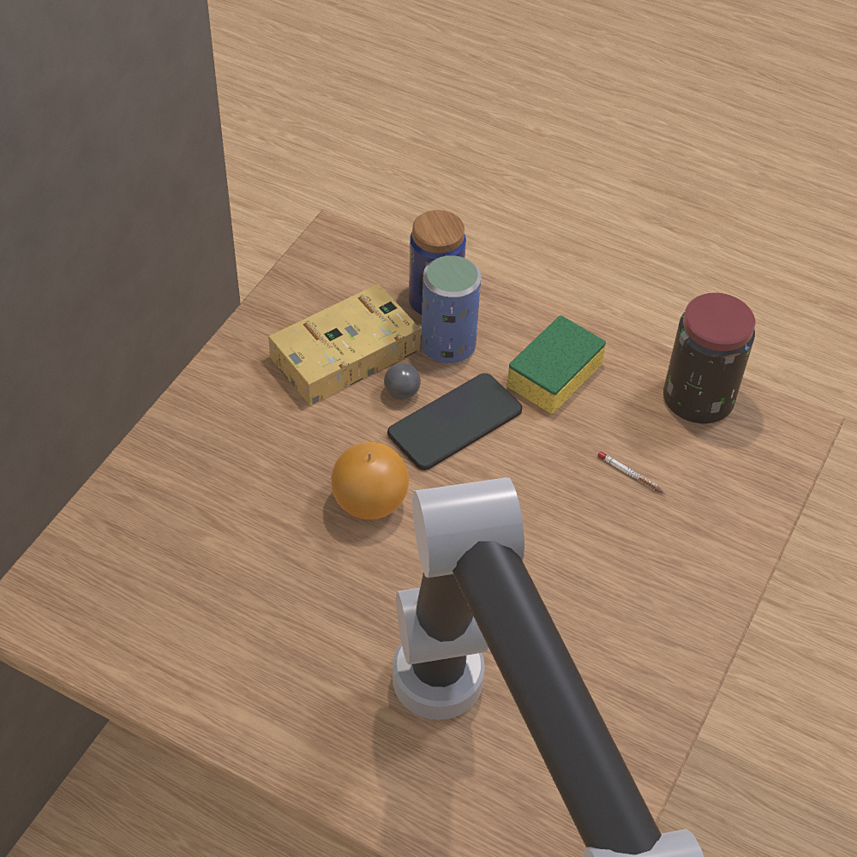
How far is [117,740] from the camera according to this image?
2284mm

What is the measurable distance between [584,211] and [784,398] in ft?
4.78

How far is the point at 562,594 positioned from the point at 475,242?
1601 mm

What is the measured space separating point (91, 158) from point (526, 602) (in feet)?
2.76

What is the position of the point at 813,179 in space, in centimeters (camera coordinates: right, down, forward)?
(84.7, -54.8, 316.4)

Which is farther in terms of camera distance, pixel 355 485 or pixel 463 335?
pixel 463 335

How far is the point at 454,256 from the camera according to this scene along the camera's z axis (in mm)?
1651

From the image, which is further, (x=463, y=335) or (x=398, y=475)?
(x=463, y=335)

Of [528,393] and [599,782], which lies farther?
[528,393]

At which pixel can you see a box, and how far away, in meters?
(344, 344), 1.673 meters

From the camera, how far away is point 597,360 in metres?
1.69

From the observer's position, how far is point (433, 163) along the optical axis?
3165 millimetres

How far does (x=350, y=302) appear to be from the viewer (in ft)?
5.63

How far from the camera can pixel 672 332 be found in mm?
2866

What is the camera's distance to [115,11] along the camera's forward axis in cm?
156.8

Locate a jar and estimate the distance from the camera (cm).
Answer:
(709, 357), 157.0 cm

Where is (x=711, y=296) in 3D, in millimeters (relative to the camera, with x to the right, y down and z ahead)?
(314, -146, 1596)

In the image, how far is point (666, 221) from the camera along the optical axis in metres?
3.07

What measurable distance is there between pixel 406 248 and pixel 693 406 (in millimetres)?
433
